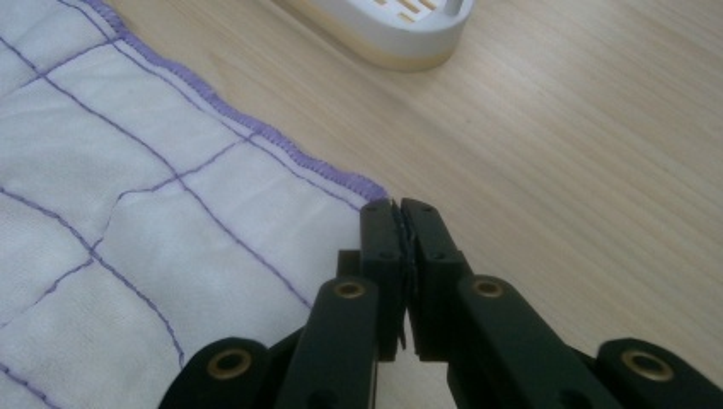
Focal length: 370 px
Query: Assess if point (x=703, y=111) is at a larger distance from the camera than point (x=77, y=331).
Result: Yes
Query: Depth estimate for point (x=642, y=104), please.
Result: 7.9 inches from the camera.
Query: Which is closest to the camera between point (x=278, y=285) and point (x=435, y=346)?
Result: Closer: point (x=435, y=346)
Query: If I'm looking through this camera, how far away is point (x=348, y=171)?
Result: Estimated at 6.4 inches.
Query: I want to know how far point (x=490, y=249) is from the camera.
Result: Close to 6.1 inches.
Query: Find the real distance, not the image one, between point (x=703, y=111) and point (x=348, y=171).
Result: 8.0 inches or so.
